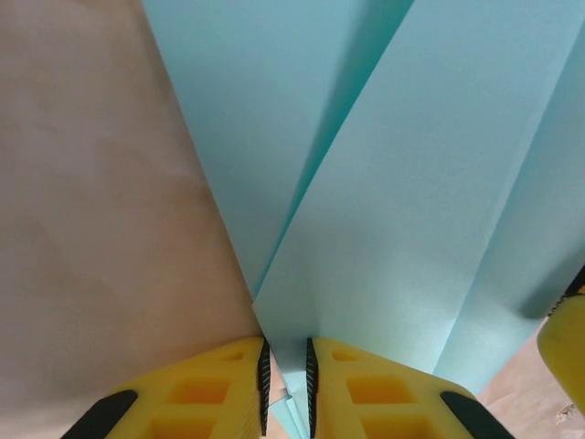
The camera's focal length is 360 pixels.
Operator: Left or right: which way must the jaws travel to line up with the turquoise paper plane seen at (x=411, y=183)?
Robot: right
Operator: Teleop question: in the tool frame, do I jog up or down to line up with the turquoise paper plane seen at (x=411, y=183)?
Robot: up
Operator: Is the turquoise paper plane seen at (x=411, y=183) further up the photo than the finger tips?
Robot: yes
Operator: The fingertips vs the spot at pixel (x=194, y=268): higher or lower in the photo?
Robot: lower
